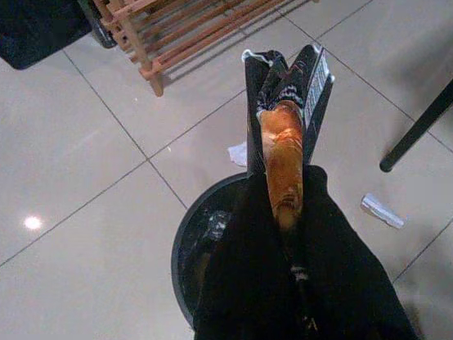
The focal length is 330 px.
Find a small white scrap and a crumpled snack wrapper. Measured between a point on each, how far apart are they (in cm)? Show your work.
Small white scrap: pixel (383, 210), depth ≈ 70.0 cm
Crumpled snack wrapper: pixel (283, 143), depth ≈ 8.0 cm
Difference in the image plane ≈ 29.5 cm
Depth difference = 70.0 − 8.0 = 62.0 cm
Distance = √(difference in the image plane² + depth difference²) = √(29.5² + 62.0²) = 68.7 cm
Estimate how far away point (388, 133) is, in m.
0.784
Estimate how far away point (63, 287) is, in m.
0.682
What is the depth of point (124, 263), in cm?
69.8
